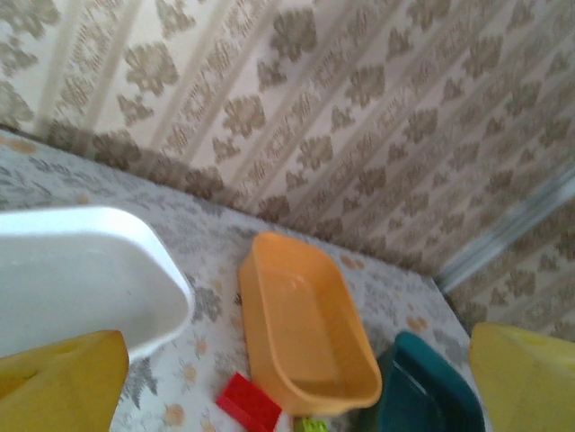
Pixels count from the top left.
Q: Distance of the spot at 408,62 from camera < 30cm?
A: Nope
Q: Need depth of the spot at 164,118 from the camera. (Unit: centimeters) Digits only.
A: 50
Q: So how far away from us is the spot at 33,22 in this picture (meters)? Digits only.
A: 0.39
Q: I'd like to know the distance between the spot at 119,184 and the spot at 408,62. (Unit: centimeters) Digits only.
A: 47
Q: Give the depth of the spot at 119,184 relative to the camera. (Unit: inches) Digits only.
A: 20
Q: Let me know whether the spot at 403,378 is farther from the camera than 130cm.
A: Nope
